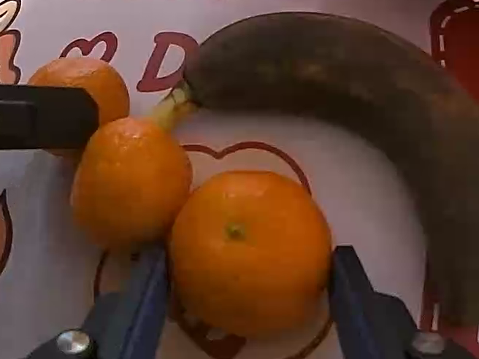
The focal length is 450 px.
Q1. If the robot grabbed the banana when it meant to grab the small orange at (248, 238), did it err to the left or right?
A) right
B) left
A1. A)

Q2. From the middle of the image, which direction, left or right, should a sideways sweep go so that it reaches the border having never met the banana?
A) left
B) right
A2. A)

